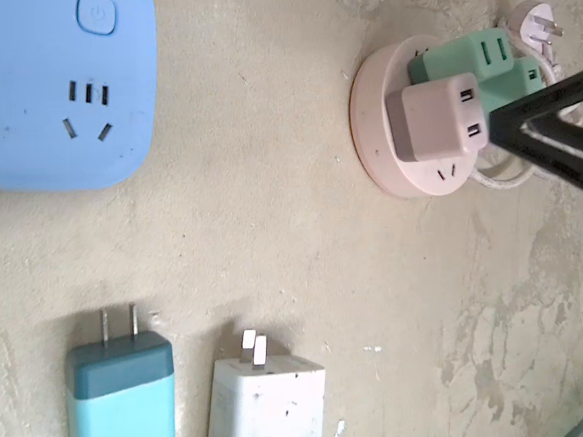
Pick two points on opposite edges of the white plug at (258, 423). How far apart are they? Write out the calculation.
Actual size ≈ 5.7 cm
Edge pixels: (208, 420), (322, 428)
Apparent size = √((322 − 208)² + (428 − 420)²) = 114 px
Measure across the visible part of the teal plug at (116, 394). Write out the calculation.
Actual size ≈ 4.2 cm
Edge pixels: (67, 395), (174, 393)
Apparent size = √((174 − 67)² + (395 − 393)²) = 107 px
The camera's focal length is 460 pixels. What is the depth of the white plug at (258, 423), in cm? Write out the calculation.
Depth = focal length × actual size / apparent size = 460 × 5.7 / 114 = 23.0 cm
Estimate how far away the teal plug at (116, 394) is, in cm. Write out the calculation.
Depth = focal length × actual size / apparent size = 460 × 4.2 / 107 = 18.1 cm
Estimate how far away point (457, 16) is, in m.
0.35
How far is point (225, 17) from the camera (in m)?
0.24
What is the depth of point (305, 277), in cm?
27.0
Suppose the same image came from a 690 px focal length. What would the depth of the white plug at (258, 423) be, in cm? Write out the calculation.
Depth = focal length × actual size / apparent size = 690 × 5.7 / 114 = 34.5 cm
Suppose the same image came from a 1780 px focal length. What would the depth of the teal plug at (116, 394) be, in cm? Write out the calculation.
Depth = focal length × actual size / apparent size = 1780 × 4.2 / 107 = 69.9 cm
